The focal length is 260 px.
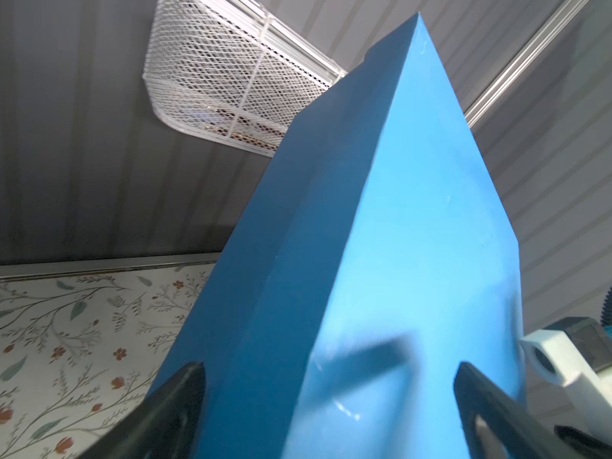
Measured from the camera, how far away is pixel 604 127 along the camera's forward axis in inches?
20.91

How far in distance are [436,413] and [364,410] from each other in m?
0.05

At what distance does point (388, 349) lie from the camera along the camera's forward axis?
9.2 centimetres

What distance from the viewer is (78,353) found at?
40.2cm

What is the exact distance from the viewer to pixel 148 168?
43.3cm

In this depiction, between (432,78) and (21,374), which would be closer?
(432,78)

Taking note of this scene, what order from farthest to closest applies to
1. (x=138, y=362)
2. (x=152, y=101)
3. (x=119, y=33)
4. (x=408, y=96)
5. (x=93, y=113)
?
(x=138, y=362)
(x=93, y=113)
(x=119, y=33)
(x=152, y=101)
(x=408, y=96)

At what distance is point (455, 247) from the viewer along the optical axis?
14.6 centimetres

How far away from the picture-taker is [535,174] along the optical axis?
2.035ft

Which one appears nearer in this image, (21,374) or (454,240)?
(454,240)

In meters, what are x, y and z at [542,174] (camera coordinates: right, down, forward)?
(0.608, -0.133, 0.611)

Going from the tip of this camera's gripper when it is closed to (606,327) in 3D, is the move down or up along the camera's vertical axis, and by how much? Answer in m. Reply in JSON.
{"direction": "down", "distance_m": 0.024}

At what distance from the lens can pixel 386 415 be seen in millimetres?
86

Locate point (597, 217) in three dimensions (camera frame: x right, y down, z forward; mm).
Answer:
(672, -27, 536)

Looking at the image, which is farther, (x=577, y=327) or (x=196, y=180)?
(x=196, y=180)

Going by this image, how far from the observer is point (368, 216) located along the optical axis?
0.10 m

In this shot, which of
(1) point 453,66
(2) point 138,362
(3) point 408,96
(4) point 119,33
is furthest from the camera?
(1) point 453,66

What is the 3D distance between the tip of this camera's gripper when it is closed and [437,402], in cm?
5.4

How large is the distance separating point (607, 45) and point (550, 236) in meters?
0.42

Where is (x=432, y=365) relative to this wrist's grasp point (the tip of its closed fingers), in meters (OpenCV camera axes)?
(0.048, 0.005, 0.013)

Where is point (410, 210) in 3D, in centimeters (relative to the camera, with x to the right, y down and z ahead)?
(5.0, -0.8, 11.7)

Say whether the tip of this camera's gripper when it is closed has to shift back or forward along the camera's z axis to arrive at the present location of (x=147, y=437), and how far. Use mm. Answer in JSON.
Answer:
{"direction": "back", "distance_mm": 25}

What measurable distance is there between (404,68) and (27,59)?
1.243 feet

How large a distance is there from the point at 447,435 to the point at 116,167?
48.7cm

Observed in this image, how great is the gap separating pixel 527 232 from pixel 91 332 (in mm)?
949

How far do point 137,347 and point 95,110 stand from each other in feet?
1.10

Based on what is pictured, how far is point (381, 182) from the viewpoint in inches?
4.10
